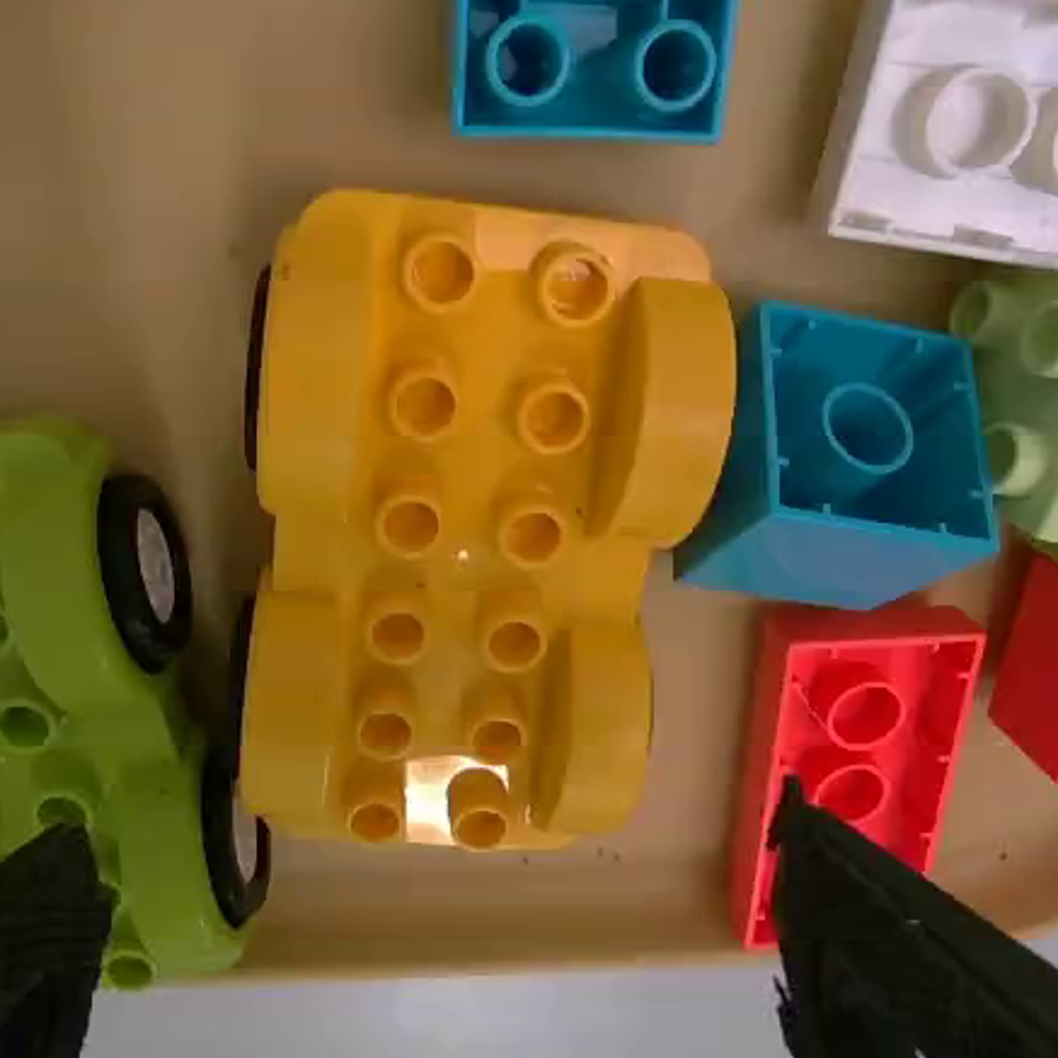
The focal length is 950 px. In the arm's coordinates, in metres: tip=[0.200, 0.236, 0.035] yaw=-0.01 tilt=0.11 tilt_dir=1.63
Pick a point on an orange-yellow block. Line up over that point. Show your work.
Orange-yellow block: pixel (495, 417)
Going straight down, the gripper lands at: (438, 669)
Offset right in the picture ≈ 0.007 m
Offset up in the picture ≈ 0.036 m
Picture right, in the arm's axes = (cos(yaw), sin(yaw)) = (cos(-0.01), sin(-0.01)) = (1.000, -0.010)
Picture up, in the arm's axes = (-sin(yaw), cos(yaw)) = (0.010, 1.000)
Move = offset right × picture right + offset up × picture up = 0.007 × (1.000, -0.010) + 0.036 × (0.010, 1.000) = (0.007, 0.036) m
Goal = tip + move = (0.200, 0.236) + (0.007, 0.036) = (0.207, 0.272) m
Length of the move = √(0.007² + 0.036²) = 0.037 m
Lined up before moving (within 0.02 m)? 0.037 ≥ 0.02, so no
